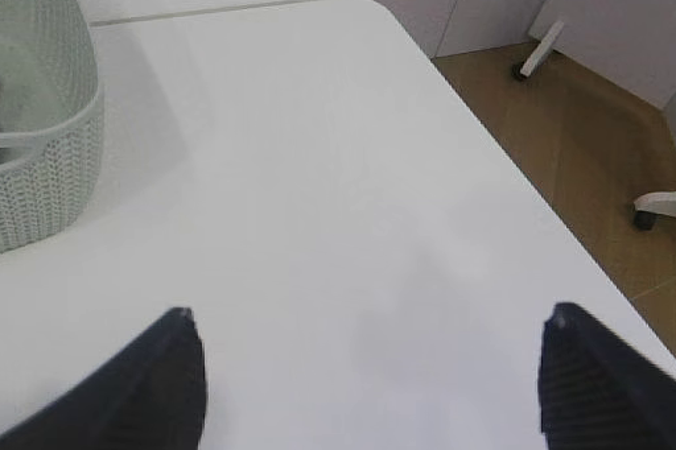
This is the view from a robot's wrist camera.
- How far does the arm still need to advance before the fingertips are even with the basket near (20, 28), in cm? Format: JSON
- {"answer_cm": 34.3}
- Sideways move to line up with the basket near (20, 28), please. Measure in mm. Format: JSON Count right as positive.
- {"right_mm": -225}
